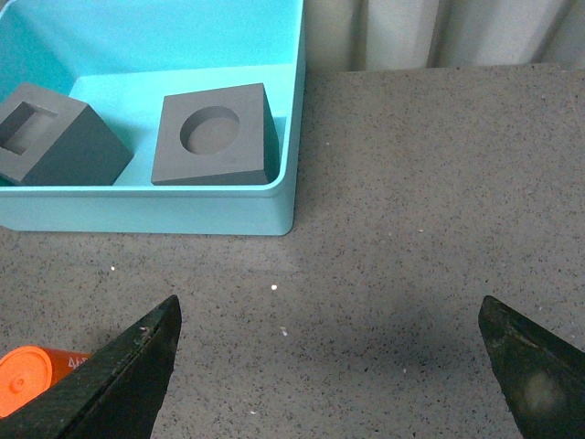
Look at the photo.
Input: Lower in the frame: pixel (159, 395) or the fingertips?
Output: In the frame, pixel (159, 395) appears lower than the fingertips.
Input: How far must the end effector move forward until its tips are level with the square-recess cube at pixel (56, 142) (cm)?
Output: It's 23.0 cm.
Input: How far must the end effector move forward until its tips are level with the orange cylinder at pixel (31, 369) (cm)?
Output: It's 7.6 cm.
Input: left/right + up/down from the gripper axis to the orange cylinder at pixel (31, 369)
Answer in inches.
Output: In the gripper's own frame, pointing the fingers straight at the orange cylinder at pixel (31, 369) calls for a shift of 6.9 in left and 5.0 in down.
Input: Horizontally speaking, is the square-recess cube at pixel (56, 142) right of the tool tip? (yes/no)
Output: No.
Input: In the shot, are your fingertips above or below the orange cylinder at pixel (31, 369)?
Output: In the shot, the fingertips are above the orange cylinder at pixel (31, 369).
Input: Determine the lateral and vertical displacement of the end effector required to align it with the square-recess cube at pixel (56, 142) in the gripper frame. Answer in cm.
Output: To line the gripper up with the square-recess cube at pixel (56, 142) in its own frame, it should move 21.4 cm left and 2.5 cm down.
